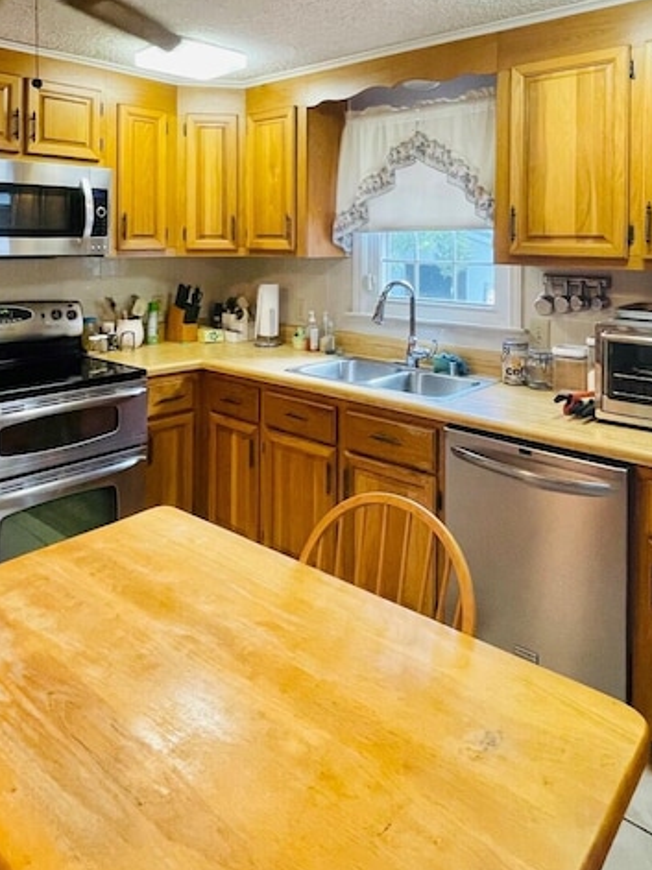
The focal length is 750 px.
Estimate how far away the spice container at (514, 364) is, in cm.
296.5
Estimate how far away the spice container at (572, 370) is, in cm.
276.8
